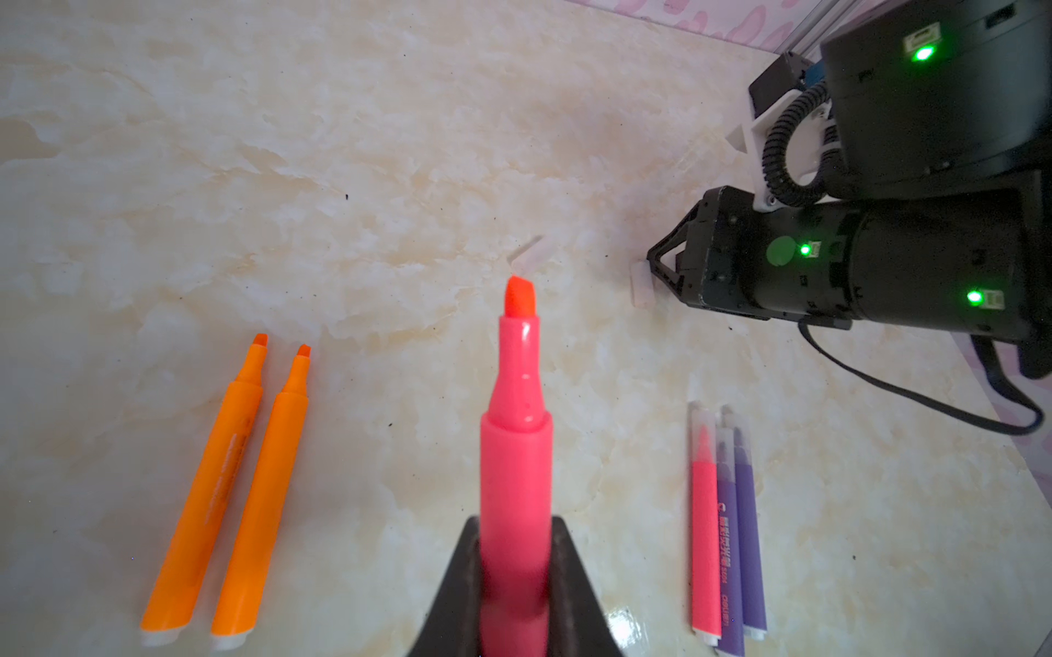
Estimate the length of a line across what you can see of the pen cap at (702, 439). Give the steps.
Actual span ≈ 4.3 cm
Endpoints: (701, 404), (703, 462)
Span in the image = √((703 - 701)² + (462 - 404)²) = 58 px
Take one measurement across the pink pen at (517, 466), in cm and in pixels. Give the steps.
Actual span ≈ 1.4 cm
Endpoints: (480, 466), (551, 467)
Span in the image = √((551 - 480)² + (467 - 466)²) = 71 px
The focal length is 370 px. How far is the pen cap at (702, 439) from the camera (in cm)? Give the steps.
Distance from the camera = focal length · actual span / span in the image = 370 · 4.3 / 58 = 27.4 cm
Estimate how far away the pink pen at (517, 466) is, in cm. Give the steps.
Distance from the camera = focal length · actual span / span in the image = 370 · 1.4 / 71 = 7.3 cm
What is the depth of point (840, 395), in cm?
35.0
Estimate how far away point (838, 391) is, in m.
0.352
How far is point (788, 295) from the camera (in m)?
0.198
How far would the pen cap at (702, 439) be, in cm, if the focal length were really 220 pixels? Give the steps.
Distance from the camera = focal length · actual span / span in the image = 220 · 4.3 / 58 = 16.3 cm
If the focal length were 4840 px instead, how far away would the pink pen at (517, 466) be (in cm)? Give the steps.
Distance from the camera = focal length · actual span / span in the image = 4840 · 1.4 / 71 = 95.4 cm
